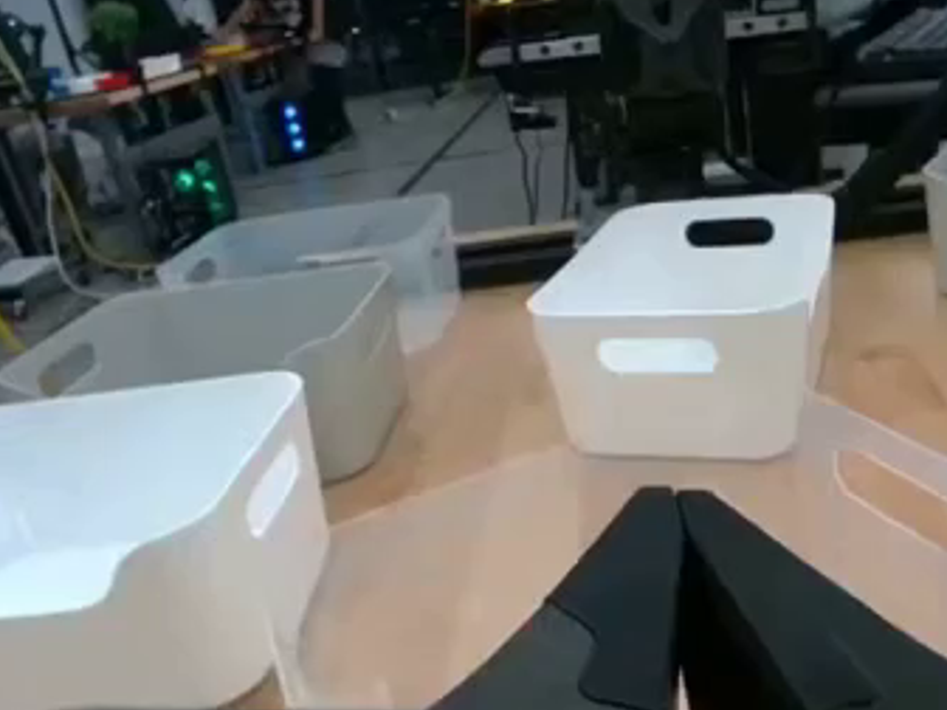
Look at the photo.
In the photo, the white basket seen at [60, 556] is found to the left of the gripper.
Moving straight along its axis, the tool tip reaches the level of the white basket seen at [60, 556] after 29 cm.
